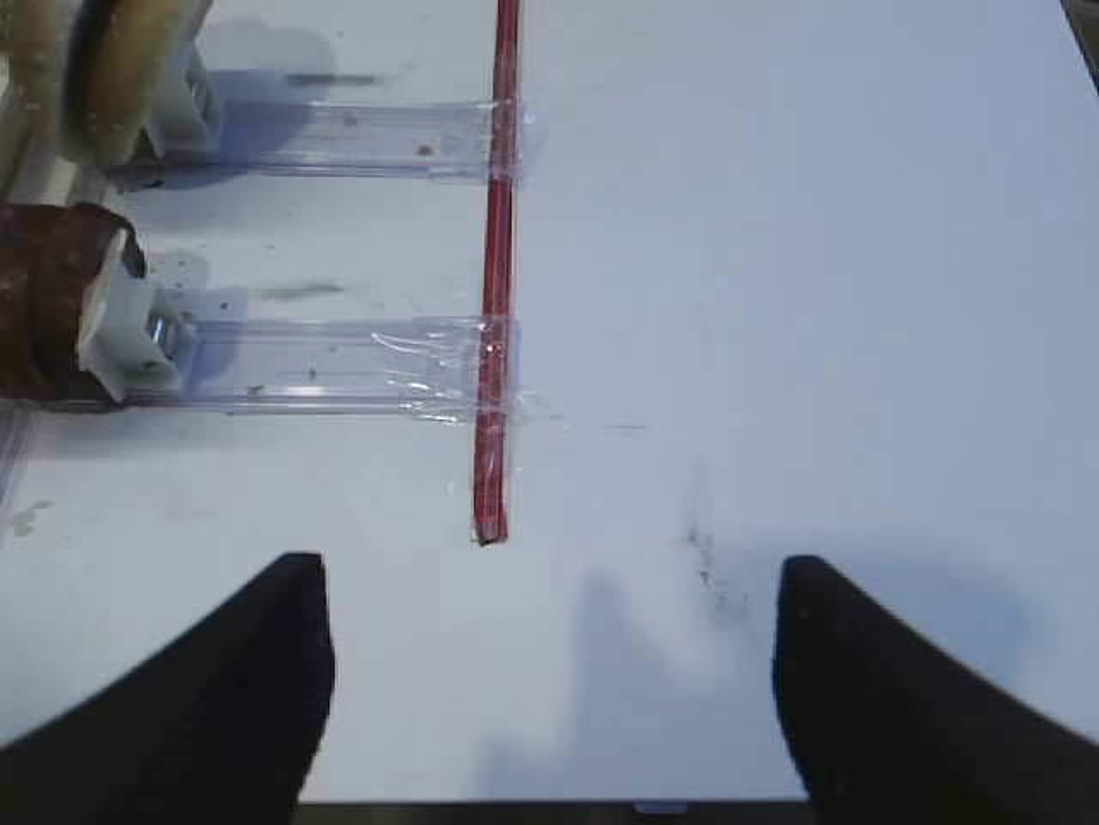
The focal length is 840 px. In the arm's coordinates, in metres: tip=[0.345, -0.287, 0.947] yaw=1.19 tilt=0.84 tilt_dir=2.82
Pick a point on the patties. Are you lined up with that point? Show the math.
Patties: pixel (60, 308)
Going straight down, the gripper lands at: (578, 713)
Offset right in the picture ≈ -0.147 m
Offset up in the picture ≈ 0.104 m
Picture right, in the arm's axes = (cos(yaw), sin(yaw)) = (cos(1.19), sin(1.19)) = (0.372, 0.928)
Picture up, in the arm's axes = (-sin(yaw), cos(yaw)) = (-0.928, 0.372)
Move = offset right * picture right + offset up * picture up = -0.147 * (0.372, 0.928) + 0.104 * (-0.928, 0.372) = (-0.151, -0.098) m
Target = tip + move = (0.345, -0.287) + (-0.151, -0.098) = (0.194, -0.385) m
Distance to move = sqrt((-0.151)^2 + (-0.098)^2) = 0.180 m
Lined up (within 0.02 m)? 0.180 >= 0.02, so no
